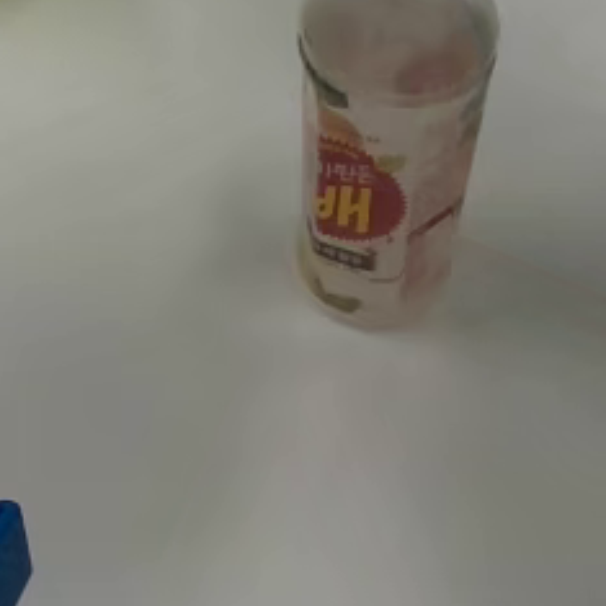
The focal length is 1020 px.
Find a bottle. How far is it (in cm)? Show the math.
Pixel: (398, 55)
Edge pixels: (305, 78), (488, 78)
Apparent span = 488 - 305 = 183 px
Actual span ~ 6.1 cm
Depth = focal length * actual span / apparent span = 1020 * 6.1 / 183 = 34.0 cm
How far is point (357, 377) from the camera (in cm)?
42.7
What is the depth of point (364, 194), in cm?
37.0
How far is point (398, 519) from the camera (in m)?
0.392
